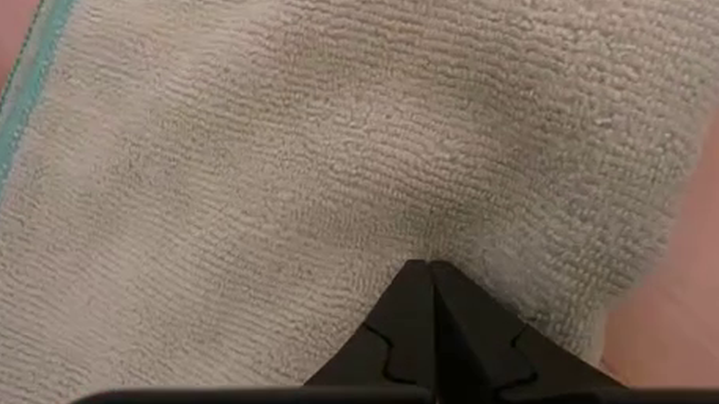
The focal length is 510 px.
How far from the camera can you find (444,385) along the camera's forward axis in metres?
0.087

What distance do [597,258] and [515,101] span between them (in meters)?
0.038

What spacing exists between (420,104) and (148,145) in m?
0.080

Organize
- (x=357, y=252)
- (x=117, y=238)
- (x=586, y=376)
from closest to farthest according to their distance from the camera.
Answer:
(x=586, y=376)
(x=357, y=252)
(x=117, y=238)

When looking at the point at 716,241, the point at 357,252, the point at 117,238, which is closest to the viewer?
the point at 716,241

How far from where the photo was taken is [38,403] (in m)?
0.155

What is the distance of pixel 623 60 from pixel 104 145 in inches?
5.55

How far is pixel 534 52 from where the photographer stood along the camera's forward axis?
0.361 ft

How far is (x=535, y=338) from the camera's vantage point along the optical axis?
0.071 meters

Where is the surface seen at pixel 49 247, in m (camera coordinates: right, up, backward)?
(-0.093, -0.014, -0.160)

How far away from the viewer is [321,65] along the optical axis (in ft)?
0.433

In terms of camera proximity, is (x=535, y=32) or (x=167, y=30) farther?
(x=167, y=30)

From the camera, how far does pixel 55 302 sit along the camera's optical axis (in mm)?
157

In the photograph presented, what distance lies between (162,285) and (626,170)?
0.121 meters

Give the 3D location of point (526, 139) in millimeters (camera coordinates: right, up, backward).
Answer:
(37, 14, -112)

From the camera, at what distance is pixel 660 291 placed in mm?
101

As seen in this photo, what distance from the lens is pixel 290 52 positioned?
5.27 inches

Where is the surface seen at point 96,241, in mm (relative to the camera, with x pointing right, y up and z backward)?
(-77, -12, -156)

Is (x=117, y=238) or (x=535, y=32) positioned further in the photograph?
(x=117, y=238)

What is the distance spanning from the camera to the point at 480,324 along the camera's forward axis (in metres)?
0.075

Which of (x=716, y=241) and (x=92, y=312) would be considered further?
(x=92, y=312)

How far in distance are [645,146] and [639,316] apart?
3.5 cm
